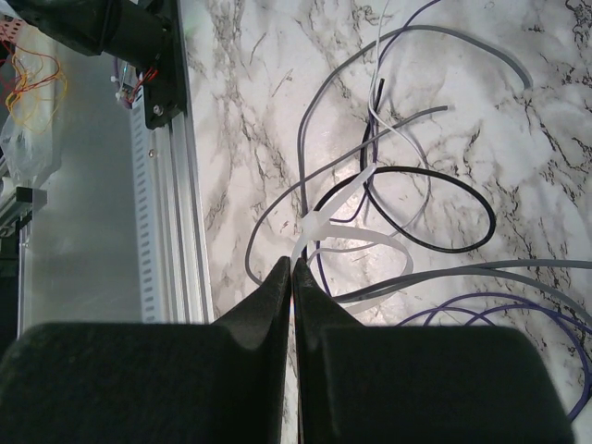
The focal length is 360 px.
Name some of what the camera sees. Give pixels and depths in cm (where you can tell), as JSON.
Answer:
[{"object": "white zip tie", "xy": [315, 223]}, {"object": "aluminium rail", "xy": [171, 185], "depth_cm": 39.7}]

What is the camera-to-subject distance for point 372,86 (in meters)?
0.26

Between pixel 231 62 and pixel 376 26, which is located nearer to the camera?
pixel 376 26

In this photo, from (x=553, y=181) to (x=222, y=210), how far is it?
0.834 ft

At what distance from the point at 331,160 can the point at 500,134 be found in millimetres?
112

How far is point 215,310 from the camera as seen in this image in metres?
0.33

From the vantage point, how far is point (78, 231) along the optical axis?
543 millimetres

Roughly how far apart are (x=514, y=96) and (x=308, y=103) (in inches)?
5.73

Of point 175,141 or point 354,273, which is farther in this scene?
point 175,141

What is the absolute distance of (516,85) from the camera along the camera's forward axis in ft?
0.65

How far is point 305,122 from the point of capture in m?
0.29

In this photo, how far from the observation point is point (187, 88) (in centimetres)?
40.0

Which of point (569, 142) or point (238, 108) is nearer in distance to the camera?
point (569, 142)

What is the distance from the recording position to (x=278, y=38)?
1.039 feet

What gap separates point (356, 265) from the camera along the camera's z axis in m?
0.25

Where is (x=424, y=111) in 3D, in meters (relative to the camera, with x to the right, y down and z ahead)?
(0.080, -0.072, 0.230)

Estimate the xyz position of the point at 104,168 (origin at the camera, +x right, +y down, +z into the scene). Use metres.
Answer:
(-0.271, -0.077, 0.507)
